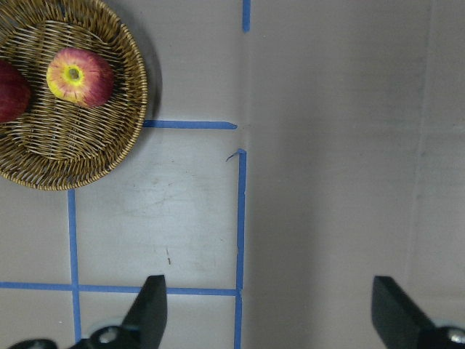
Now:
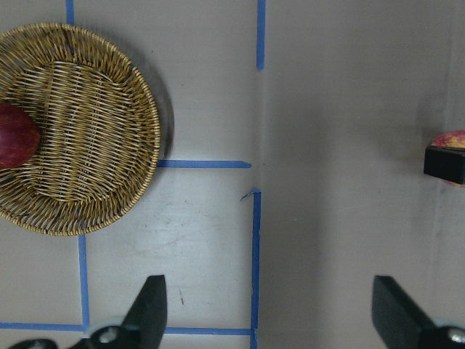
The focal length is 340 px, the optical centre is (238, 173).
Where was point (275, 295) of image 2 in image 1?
[260, 256]
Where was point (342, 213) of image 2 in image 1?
[325, 175]
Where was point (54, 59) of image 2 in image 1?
[45, 18]
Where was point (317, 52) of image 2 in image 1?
[301, 15]
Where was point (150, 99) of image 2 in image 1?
[138, 56]
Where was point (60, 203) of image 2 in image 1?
[50, 161]
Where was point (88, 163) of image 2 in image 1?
[78, 122]
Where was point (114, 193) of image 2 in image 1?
[103, 151]
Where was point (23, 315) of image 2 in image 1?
[13, 273]
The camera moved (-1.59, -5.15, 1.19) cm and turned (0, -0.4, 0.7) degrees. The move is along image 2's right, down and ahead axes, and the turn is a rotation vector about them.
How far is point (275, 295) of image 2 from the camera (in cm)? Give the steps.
Match in image 1: (260, 256)
Lens distortion: small
With the camera's turn undone = (260, 256) rotated by (0, 0.4, -0.7) degrees = (263, 256)
Parallax in y = 256 - 295 = -39 px
Pixels from centre = 256 - 173 = 83 px
Depth = (focal length * move down - pixels from centre * move ahead) / parallax = (340 * (-5.15) - 83 * 1.19) / (-39) = (-1751 - 98.77) / (-39) = -1849.77 / (-39) = 47.4 cm
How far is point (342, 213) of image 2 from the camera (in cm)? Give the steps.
Match in image 1: (325, 175)
Lens distortion: small
With the camera's turn undone = (325, 175) rotated by (0, 0.4, -0.7) degrees = (328, 174)
Parallax in y = 174 - 213 = -39 px
Pixels from centre = 174 - 173 = 1 px
Depth = (focal length * move down - pixels from centre * move ahead) / parallax = (340 * (-5.15) - 1 * 1.19) / (-39) = (-1751 - 1.19) / (-39) = -1752.19 / (-39) = 44.9 cm
